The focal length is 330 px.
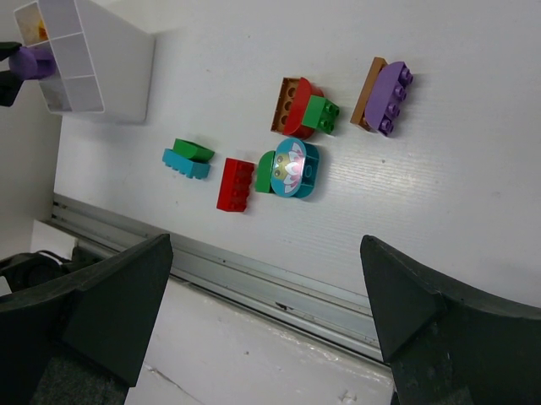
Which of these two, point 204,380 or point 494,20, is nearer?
point 494,20

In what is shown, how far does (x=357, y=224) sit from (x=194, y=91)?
1.007ft

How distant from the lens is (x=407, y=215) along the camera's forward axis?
311 mm

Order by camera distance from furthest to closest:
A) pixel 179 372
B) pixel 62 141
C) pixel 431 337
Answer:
pixel 62 141
pixel 179 372
pixel 431 337

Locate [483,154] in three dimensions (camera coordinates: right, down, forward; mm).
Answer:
(174, -38, 278)

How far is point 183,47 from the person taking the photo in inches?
19.52

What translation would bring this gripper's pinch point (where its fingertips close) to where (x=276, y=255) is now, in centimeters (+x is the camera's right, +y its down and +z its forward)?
(0.5, 4.6, 24.3)

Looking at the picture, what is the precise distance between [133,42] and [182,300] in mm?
395

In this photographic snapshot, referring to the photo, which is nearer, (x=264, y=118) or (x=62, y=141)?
(x=264, y=118)

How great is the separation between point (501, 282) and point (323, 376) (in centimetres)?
19.6

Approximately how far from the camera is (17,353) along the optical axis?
0.207 feet

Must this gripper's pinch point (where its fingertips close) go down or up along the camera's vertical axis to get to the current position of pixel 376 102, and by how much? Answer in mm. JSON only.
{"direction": "up", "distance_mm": 107}

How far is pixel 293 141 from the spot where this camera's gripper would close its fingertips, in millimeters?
214

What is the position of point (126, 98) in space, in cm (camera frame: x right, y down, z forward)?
(-23.2, -15.6, 50.3)

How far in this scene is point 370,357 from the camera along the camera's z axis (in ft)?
1.098

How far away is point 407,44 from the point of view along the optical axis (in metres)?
0.316

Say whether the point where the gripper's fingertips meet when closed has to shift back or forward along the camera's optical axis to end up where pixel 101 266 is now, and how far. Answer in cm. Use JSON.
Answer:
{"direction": "back", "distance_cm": 4.6}

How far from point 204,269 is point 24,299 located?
400 millimetres

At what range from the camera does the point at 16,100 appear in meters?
0.678

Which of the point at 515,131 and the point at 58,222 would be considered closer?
the point at 515,131

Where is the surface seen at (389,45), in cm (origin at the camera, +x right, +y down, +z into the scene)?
(11.0, -15.3, 32.5)

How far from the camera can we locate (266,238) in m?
0.400

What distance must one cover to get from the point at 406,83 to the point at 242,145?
0.208 m

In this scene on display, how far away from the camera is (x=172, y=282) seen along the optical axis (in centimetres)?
48.4

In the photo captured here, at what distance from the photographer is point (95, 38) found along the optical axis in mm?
451

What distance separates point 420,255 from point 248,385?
10.27 inches

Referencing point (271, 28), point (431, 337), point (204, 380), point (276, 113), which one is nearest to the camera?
point (431, 337)
